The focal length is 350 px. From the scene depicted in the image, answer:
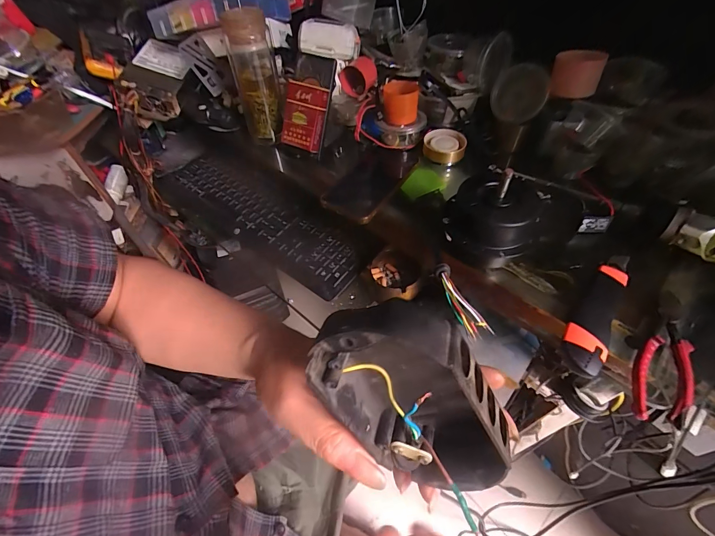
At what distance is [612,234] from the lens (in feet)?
1.514

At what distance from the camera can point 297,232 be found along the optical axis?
0.606 metres

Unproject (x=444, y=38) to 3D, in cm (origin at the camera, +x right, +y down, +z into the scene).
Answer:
(14.1, -37.3, 57.6)

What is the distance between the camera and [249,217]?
637 millimetres

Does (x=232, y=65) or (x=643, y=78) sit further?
(x=232, y=65)

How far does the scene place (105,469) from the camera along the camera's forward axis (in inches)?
9.94

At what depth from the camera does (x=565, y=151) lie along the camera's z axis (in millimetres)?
496

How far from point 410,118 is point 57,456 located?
0.555 m

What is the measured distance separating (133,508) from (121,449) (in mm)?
44

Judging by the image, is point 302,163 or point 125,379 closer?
point 125,379

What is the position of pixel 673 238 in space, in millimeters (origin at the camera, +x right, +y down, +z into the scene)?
(373, -34, 417)

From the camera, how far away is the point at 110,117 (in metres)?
0.741

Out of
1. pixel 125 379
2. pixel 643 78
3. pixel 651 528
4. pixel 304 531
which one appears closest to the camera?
pixel 125 379

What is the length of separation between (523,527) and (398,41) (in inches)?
45.17

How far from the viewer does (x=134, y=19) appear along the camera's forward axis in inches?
29.94

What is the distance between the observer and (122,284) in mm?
333

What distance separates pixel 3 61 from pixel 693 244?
3.371 ft

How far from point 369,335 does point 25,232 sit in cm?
26.1

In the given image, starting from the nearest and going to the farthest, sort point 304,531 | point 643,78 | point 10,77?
point 304,531 < point 643,78 < point 10,77

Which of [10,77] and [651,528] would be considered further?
[651,528]

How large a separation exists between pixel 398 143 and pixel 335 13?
0.234 meters

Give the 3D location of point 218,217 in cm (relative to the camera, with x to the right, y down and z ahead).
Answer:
(-25.9, -9.5, 65.7)

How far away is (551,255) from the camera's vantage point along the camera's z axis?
0.490 metres
